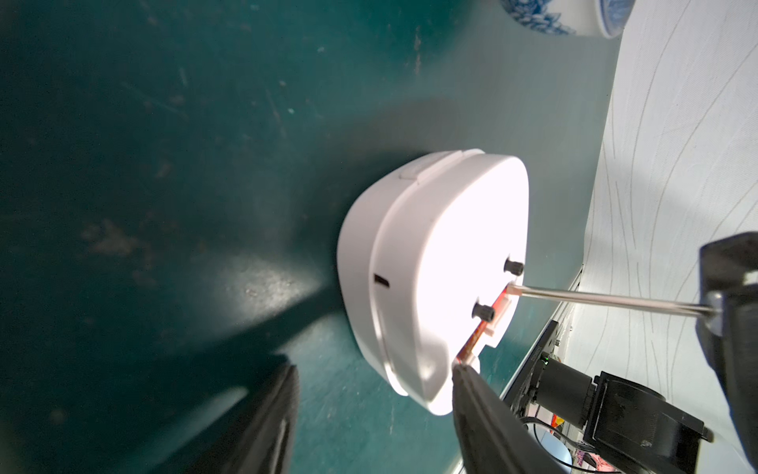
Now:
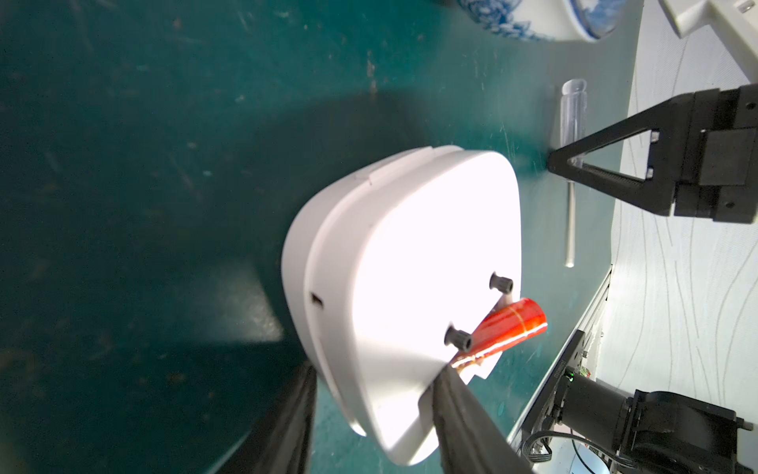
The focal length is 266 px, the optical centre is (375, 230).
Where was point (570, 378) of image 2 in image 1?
[545, 362]
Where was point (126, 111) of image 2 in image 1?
[238, 40]
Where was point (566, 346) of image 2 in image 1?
[542, 334]
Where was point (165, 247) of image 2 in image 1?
[254, 170]
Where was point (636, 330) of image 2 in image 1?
[600, 325]
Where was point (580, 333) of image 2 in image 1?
[555, 323]
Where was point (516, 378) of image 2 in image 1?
[501, 355]
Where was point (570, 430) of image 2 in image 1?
[543, 411]
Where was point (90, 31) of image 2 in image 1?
out of view
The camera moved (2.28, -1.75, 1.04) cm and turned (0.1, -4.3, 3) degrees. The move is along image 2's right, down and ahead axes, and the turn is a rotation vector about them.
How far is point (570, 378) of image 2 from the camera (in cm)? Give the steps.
Match in image 1: (545, 362)
Lens distortion: small, but non-square pixels can throw off triangulation
Depth ≈ 33.9 cm
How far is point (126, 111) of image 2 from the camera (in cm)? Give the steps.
Match in image 1: (238, 40)
Lens distortion: small, but non-square pixels can throw off triangulation
Depth ≈ 5.7 cm
